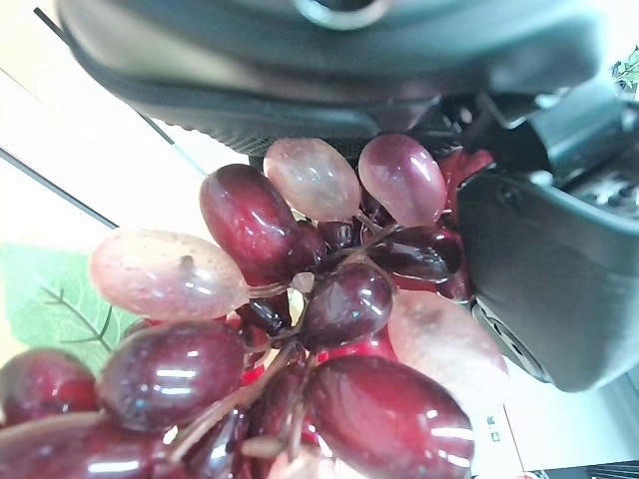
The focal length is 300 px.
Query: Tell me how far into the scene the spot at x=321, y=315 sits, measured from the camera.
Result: 74 millimeters.
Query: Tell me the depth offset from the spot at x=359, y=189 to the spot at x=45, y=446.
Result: -34 millimeters.
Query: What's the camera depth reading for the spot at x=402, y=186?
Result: 75 millimeters.
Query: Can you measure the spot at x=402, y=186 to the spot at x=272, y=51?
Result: 43 millimeters.
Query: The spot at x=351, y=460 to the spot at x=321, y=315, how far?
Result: 31 millimeters.
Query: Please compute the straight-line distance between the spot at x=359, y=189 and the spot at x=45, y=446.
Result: 82 millimeters.
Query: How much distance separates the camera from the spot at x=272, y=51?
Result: 45 millimeters.
